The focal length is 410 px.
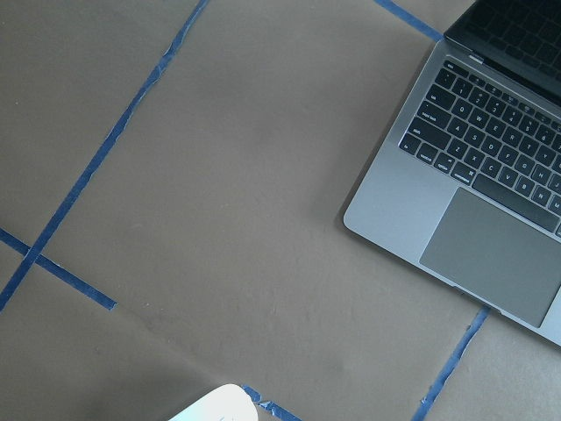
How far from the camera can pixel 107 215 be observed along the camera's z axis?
0.392m

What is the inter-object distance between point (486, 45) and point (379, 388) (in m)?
0.354

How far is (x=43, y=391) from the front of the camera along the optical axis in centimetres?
38.4

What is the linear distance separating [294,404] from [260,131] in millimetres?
267

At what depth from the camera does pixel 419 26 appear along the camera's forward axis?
41.0 cm

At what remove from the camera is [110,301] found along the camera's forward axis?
1.275 ft

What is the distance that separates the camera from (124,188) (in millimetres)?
393

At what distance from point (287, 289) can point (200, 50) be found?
249mm

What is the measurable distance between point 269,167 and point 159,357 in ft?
0.690

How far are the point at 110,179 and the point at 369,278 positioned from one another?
26.9 cm

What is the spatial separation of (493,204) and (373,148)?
0.427 feet

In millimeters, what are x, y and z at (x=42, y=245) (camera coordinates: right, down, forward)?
(-227, 31, 387)

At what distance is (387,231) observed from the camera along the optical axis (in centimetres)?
39.7

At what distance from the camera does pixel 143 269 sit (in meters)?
0.391

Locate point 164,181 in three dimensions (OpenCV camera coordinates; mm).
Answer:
(-113, -31, 395)

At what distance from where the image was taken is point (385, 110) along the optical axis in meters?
0.405

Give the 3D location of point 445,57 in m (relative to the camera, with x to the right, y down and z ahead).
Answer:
(0.164, -0.154, 0.405)

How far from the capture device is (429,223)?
1.308 ft
